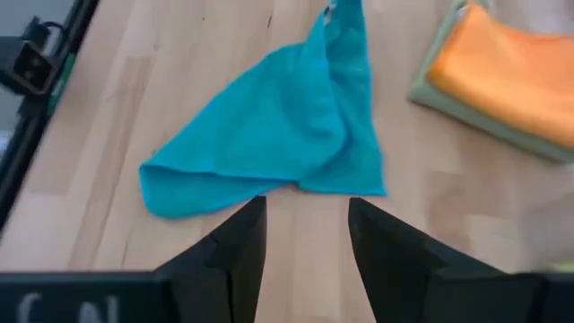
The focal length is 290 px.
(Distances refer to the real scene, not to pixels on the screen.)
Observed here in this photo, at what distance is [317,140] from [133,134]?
204 mm

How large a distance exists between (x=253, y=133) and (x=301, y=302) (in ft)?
0.59

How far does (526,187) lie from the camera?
0.33 m

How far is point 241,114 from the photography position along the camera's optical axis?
335mm

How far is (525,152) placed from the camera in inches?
13.68

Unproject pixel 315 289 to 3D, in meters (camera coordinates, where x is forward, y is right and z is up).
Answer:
(0.279, 0.026, -0.122)

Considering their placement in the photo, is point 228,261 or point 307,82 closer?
point 228,261

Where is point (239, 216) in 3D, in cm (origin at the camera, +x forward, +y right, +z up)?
(8.9, -1.4, -1.7)

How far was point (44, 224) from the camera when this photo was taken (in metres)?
0.28

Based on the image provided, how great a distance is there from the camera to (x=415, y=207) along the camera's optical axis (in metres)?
0.31

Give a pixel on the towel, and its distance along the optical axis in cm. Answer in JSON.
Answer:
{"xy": [279, 135], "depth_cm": 32.4}

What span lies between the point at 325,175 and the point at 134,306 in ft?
0.94

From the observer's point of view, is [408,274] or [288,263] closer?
[408,274]

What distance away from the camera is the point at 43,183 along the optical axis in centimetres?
30.0

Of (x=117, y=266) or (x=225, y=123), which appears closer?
(x=117, y=266)

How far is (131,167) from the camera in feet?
1.02

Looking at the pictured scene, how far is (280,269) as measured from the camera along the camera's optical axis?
0.28 m

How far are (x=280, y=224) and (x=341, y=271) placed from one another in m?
0.07
